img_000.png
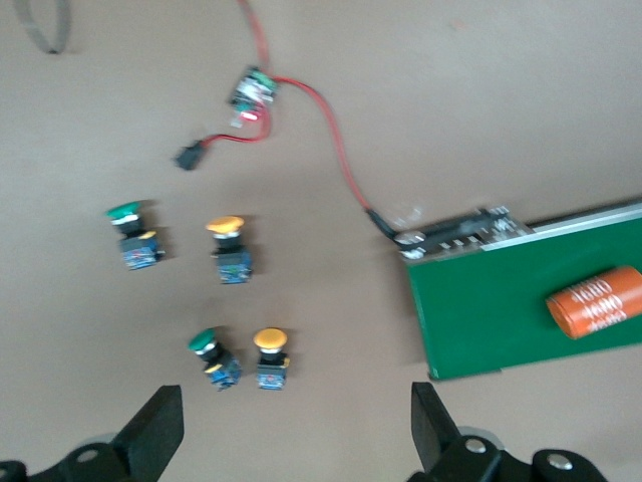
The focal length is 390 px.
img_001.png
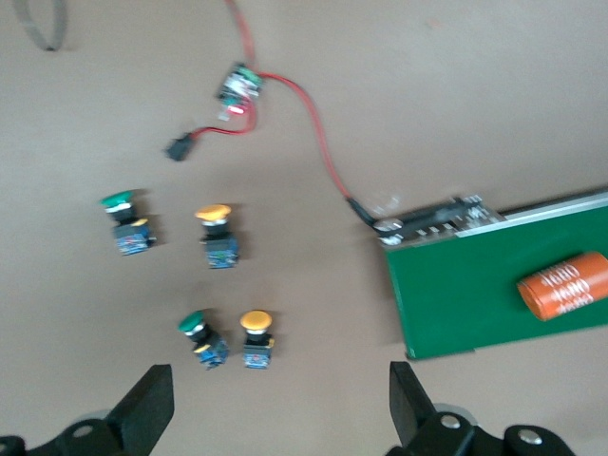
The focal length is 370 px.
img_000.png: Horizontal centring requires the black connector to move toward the right.
